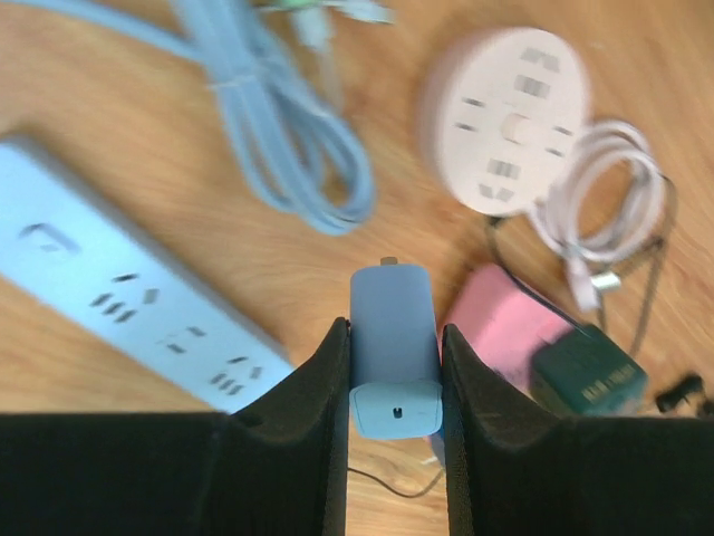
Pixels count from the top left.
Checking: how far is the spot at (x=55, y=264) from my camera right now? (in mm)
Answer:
I'd estimate 208 mm.
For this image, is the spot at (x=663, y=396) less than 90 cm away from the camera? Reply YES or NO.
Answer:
YES
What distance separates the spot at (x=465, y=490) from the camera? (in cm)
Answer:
Around 9.0 cm.
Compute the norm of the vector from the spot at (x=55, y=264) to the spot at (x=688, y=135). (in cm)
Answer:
Roughly 42.1 cm in a straight line.
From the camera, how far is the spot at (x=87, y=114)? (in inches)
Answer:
Maybe 8.4 in.
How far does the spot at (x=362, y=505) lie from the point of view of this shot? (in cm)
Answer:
Close to 38.8 cm.
